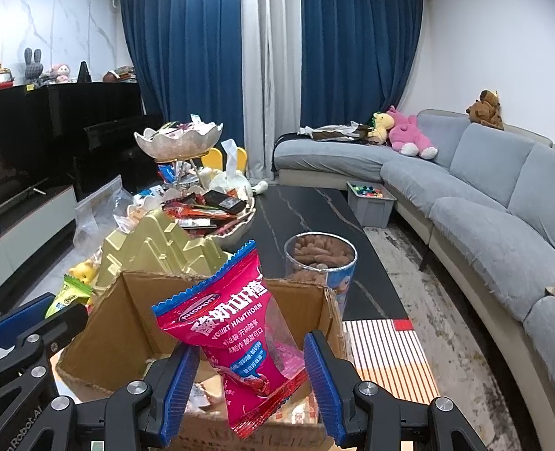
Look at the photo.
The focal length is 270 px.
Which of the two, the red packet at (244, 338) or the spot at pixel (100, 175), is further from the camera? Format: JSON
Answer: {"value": "spot at pixel (100, 175)"}
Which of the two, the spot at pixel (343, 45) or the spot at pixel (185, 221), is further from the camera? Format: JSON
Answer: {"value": "spot at pixel (343, 45)"}
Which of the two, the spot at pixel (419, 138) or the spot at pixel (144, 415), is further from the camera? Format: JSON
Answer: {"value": "spot at pixel (419, 138)"}
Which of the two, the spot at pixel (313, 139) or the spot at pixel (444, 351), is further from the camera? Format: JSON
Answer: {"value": "spot at pixel (313, 139)"}
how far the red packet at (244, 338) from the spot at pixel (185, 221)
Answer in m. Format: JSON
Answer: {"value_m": 0.42}
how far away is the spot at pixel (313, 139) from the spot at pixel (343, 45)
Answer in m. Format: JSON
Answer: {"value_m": 1.20}
